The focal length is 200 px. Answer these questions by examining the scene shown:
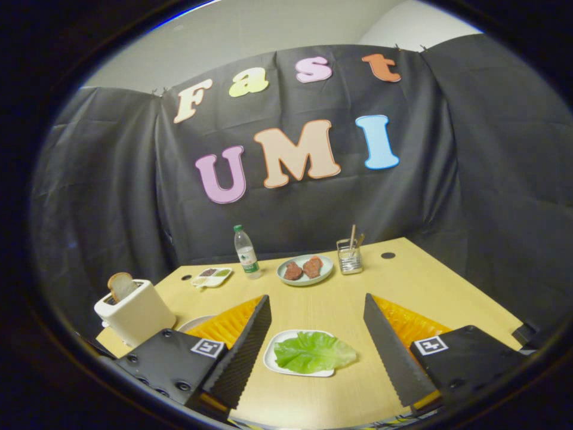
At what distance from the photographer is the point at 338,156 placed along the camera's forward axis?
888 mm

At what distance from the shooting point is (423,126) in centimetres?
69.3

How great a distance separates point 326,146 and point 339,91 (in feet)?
1.265

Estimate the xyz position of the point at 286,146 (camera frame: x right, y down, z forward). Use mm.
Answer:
(-10, -391, 928)

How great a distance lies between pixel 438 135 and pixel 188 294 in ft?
4.631

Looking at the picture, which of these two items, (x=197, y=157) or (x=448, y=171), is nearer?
(x=448, y=171)

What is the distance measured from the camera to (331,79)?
81.3 cm

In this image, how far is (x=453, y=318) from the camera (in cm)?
24.9

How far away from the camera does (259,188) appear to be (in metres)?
1.013

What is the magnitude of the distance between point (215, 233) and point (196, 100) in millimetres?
1010

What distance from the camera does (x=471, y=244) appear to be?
66.5 cm

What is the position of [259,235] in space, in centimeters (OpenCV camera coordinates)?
(-14.8, 12.7, 106.1)

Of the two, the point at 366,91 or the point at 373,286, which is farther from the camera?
the point at 366,91

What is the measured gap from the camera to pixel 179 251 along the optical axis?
1084mm

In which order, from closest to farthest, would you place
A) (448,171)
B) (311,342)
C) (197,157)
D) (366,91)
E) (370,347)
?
(370,347) → (311,342) → (448,171) → (366,91) → (197,157)

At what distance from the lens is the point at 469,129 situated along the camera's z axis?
52.4cm

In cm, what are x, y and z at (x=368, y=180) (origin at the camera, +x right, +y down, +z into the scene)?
(39.0, -19.9, 87.3)

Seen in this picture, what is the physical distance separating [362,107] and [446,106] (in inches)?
18.72

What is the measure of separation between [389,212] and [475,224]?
19.17 inches

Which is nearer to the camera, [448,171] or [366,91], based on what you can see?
[448,171]

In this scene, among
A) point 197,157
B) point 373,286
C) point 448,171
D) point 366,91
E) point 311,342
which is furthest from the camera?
point 197,157

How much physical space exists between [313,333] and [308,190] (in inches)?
29.60

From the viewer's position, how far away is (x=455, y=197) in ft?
2.328
